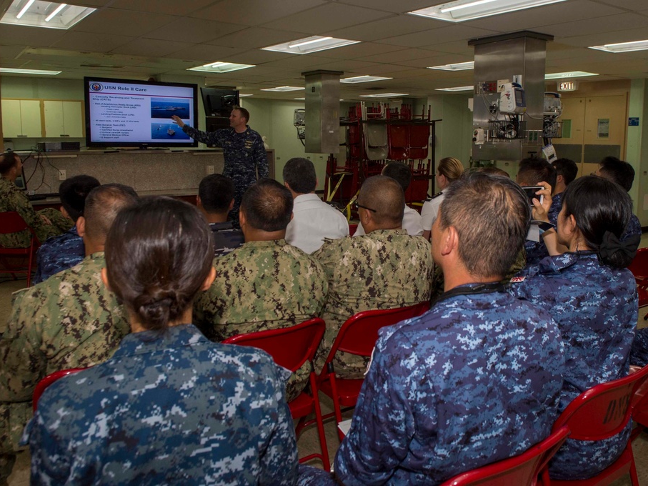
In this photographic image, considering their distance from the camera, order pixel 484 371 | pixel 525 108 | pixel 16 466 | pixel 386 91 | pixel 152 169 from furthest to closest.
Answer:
1. pixel 386 91
2. pixel 152 169
3. pixel 525 108
4. pixel 16 466
5. pixel 484 371

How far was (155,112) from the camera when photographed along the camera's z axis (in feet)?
20.8

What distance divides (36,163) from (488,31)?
4864mm

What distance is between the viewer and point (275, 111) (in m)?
14.4

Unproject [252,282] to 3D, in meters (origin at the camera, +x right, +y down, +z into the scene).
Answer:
(-0.26, 0.14, 1.94)

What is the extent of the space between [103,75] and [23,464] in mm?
7965

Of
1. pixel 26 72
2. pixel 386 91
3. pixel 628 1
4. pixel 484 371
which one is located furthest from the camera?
pixel 386 91

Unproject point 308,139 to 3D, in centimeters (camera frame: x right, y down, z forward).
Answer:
(-24, -164, 851)

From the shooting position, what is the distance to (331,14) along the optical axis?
448 cm

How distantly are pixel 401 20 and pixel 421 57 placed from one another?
2.21m

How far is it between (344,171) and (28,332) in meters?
8.17

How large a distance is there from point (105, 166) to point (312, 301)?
5.01 metres

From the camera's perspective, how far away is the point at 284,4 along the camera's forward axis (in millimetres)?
4171

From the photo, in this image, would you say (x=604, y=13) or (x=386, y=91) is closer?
(x=604, y=13)

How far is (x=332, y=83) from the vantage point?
8270 millimetres

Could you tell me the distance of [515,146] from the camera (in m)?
5.52

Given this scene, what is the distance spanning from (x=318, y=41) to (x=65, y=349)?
519 centimetres

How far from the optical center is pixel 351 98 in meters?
13.6

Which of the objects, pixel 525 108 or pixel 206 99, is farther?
pixel 206 99

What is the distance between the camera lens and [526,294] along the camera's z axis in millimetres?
1721

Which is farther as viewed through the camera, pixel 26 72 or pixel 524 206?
pixel 26 72

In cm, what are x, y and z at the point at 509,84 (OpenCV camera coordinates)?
(173, -148, 508)

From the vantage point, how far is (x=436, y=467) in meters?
1.11
